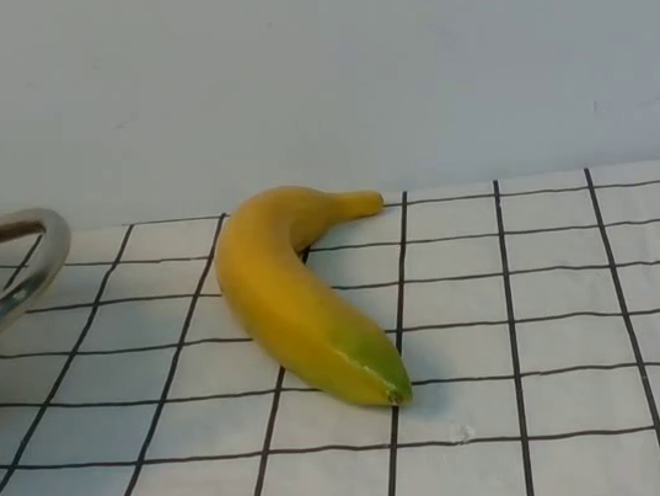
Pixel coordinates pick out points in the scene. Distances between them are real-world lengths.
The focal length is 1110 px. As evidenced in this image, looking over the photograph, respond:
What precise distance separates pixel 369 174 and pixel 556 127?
100 mm

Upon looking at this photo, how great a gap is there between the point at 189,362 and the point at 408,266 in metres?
0.114

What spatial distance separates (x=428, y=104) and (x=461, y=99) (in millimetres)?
17

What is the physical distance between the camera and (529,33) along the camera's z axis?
1.821 ft

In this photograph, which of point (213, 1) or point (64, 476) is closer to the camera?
point (64, 476)

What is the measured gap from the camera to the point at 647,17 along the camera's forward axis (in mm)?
549

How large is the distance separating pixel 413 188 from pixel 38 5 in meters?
0.206

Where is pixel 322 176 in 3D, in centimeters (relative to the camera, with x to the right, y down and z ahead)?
(-0.4, -3.8, 59.4)

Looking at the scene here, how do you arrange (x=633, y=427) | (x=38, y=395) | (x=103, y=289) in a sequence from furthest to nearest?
(x=103, y=289) > (x=38, y=395) > (x=633, y=427)

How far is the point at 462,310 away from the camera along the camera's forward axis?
48.0cm

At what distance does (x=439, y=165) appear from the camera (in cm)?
59.0

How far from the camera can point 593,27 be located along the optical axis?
0.553 meters

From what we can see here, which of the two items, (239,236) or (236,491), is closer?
(236,491)

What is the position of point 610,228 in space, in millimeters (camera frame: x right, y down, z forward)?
(133, -9, 525)

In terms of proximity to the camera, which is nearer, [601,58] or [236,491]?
[236,491]

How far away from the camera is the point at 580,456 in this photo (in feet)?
1.264

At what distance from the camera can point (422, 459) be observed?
0.397 meters

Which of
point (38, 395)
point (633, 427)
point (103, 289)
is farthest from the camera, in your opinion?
point (103, 289)

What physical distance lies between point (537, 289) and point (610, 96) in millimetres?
136

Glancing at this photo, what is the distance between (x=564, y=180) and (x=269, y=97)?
158 millimetres

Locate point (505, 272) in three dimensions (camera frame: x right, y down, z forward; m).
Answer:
(0.080, 0.011, 0.504)

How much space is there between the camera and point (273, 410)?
0.437 m

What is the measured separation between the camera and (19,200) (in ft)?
1.984
